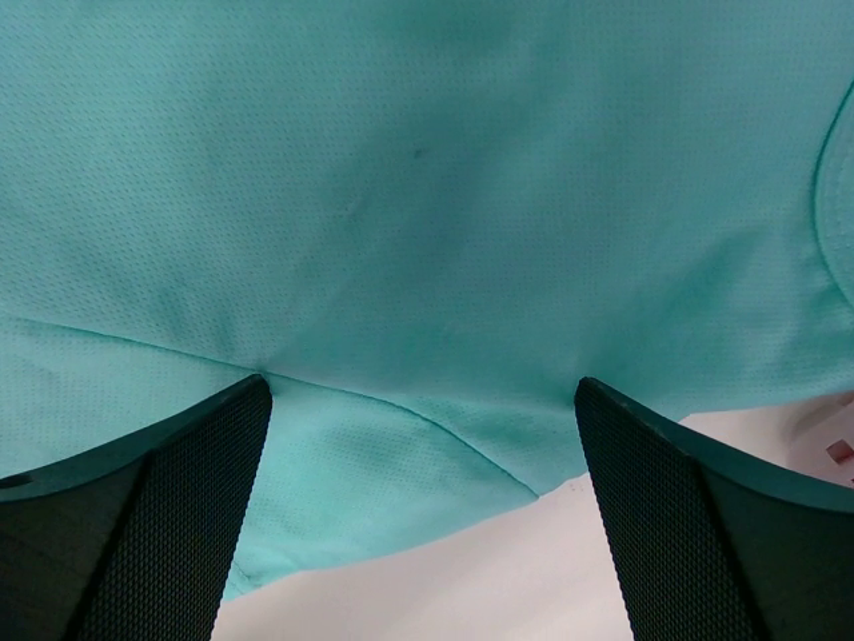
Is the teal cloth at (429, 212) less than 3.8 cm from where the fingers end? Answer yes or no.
no

